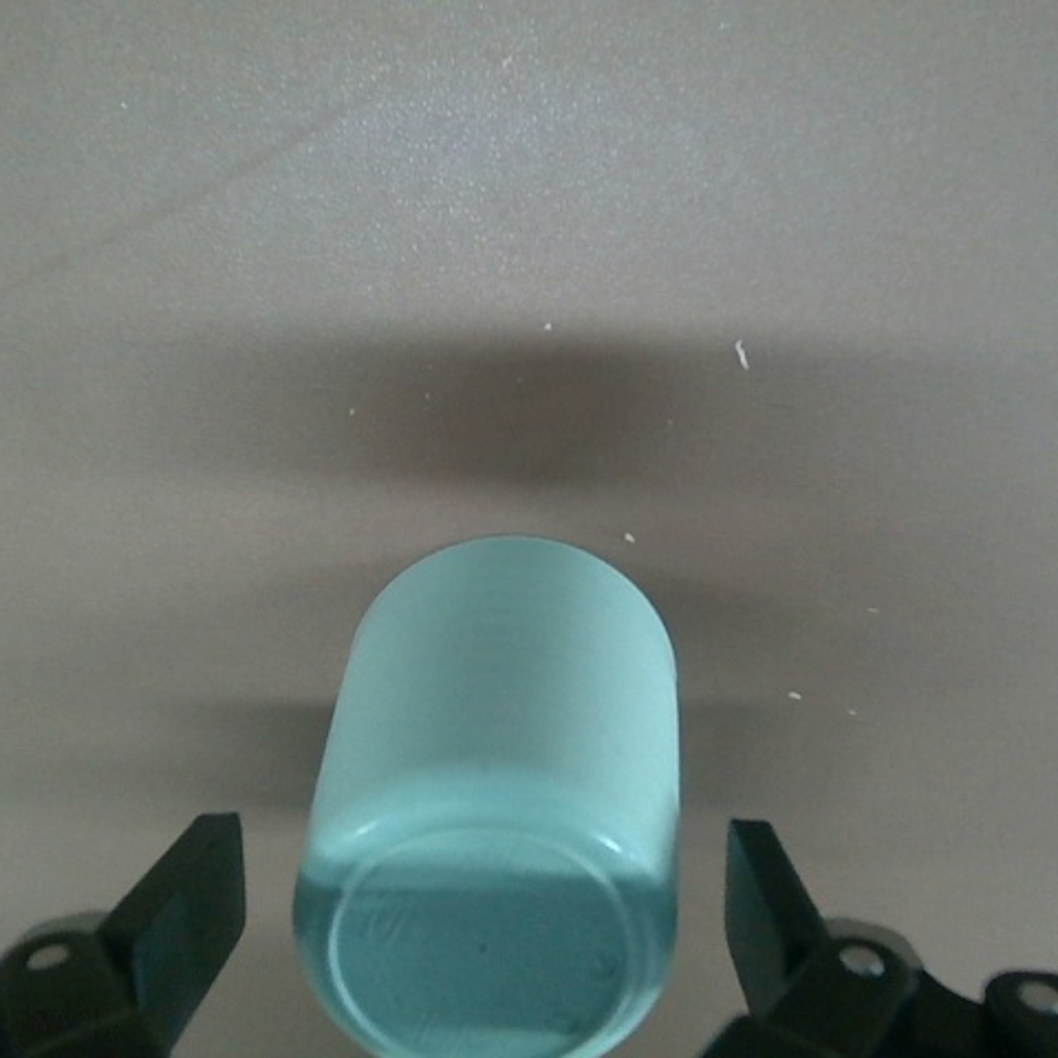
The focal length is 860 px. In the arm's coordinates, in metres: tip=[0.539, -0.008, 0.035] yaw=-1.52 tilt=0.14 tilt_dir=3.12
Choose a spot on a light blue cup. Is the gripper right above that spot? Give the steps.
Light blue cup: at (488, 887)
Going straight down, the gripper lands at: (493, 842)
Gap right in the image ~ 0.002 m
Gap up in the image ~ 0.025 m (as if seen from straight overhead; perspective puts the point's pixel below the landing spot)
Image right, in the arm's axes = (cos(yaw), sin(yaw)) = (cos(-1.52), sin(-1.52)) = (0.051, -0.999)
Image up, in the arm's axes = (-sin(yaw), cos(yaw)) = (0.999, 0.051)
Move = gap right * image right + gap up * image up = 0.002 * (0.051, -0.999) + 0.025 * (0.999, 0.051) = (0.025, -0.001) m
Target = tip + move = (0.539, -0.008) + (0.025, -0.001) = (0.564, -0.009) m
Length of the move = sqrt(0.025**2 + (-0.001)**2) = 0.025 m
Lined up (within 0.02 m)? 0.025 >= 0.02, so no
